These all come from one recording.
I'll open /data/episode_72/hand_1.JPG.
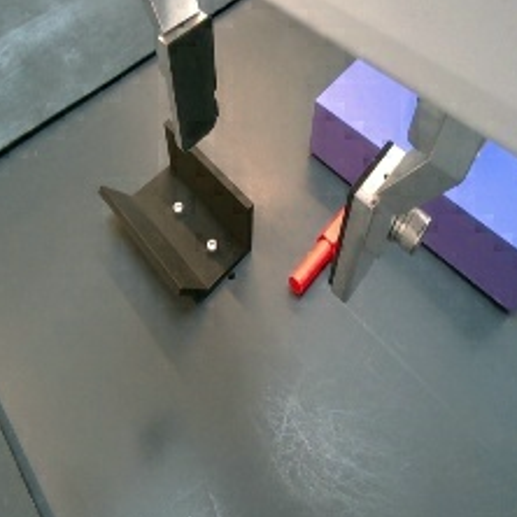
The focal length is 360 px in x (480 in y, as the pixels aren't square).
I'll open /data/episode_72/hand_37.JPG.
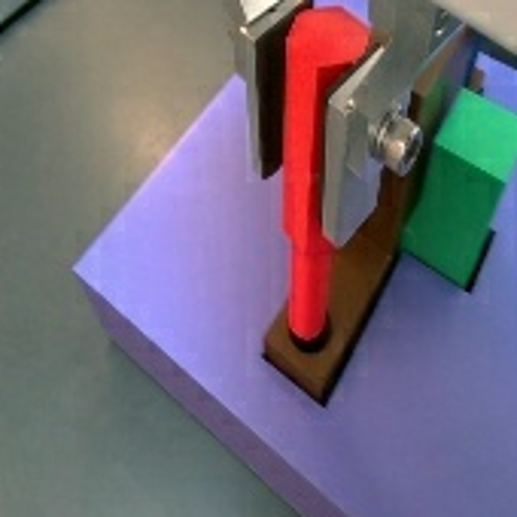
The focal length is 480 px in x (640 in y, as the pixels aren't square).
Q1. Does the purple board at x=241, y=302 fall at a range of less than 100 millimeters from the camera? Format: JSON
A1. {"result": false}

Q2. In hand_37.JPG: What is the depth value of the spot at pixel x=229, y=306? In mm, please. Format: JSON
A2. {"result_mm": 224}

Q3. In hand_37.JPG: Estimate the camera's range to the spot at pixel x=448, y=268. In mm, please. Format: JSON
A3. {"result_mm": 218}

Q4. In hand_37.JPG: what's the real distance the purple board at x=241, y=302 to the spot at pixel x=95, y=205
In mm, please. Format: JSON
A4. {"result_mm": 150}

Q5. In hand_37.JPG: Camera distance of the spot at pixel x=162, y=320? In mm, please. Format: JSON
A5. {"result_mm": 222}

